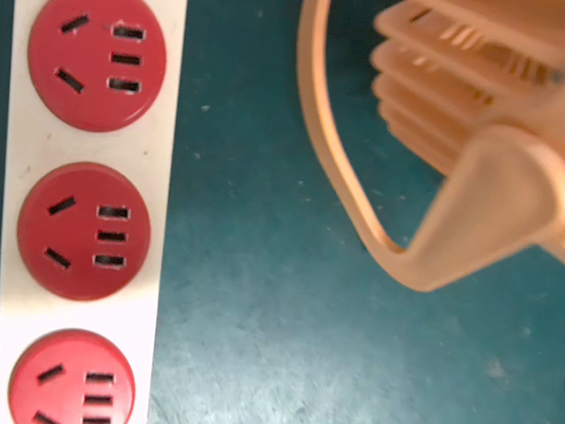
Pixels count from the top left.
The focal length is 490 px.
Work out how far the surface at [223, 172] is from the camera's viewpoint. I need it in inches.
Depth: 6.5 inches.
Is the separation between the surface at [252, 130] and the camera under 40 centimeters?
Yes
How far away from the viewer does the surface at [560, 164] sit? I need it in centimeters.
10.1 centimeters, roughly.
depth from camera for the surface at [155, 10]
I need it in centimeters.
That's 12.5 centimeters.
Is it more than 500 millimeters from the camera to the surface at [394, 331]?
No
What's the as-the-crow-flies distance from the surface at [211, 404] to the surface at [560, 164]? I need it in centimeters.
Looks like 12.4 centimeters.
